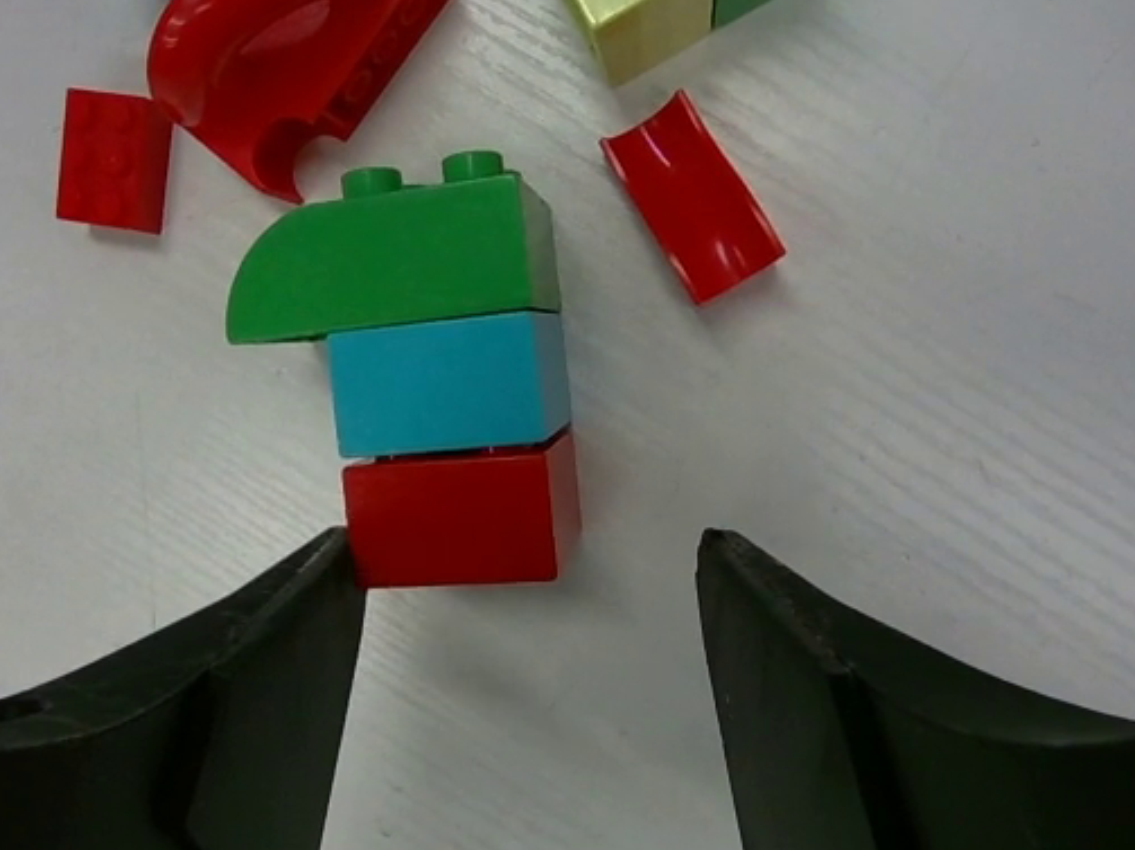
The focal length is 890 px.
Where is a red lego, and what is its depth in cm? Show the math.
Position in the image: (116, 134)
Endpoints: (108, 227), (121, 94)
Span in the image = sqrt((121 - 108)**2 + (227 - 94)**2) = 134 px
Physical span ~ 2.4 cm
Distance = focal length * physical span / span in the image = 890 * 2.4 / 134 = 15.9 cm
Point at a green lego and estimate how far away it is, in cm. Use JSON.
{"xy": [391, 253], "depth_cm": 12.8}
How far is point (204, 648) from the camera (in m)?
0.09
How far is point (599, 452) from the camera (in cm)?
15.7
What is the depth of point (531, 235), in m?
0.13
